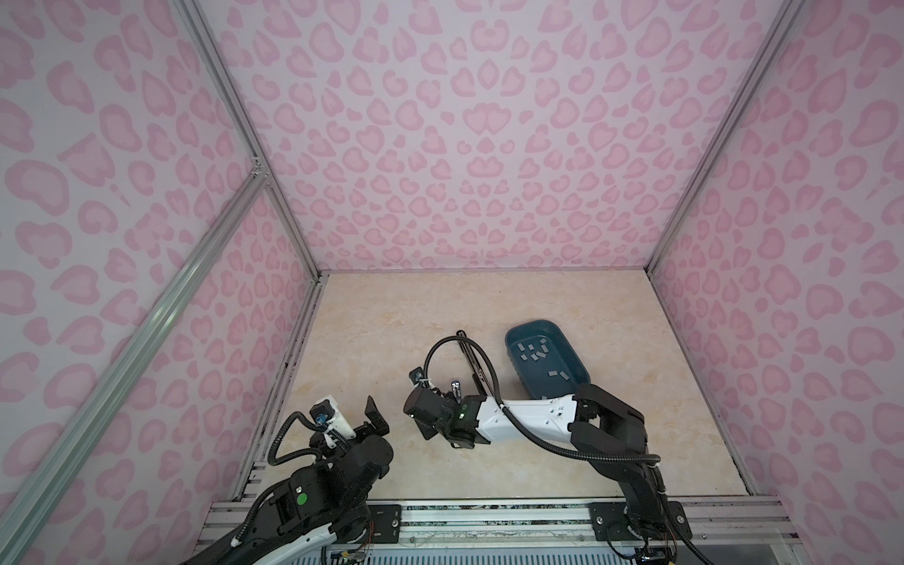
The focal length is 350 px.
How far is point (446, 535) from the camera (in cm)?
73.7
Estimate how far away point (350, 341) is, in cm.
105.3
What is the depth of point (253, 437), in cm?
92.4
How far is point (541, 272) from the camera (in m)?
1.237
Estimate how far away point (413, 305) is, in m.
1.136
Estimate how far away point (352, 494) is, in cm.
57.8
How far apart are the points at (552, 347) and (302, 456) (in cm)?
70.1
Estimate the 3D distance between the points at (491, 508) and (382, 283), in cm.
76.3
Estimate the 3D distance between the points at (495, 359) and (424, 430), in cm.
31.9
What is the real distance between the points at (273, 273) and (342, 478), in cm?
70.0
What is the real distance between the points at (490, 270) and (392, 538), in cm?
82.7
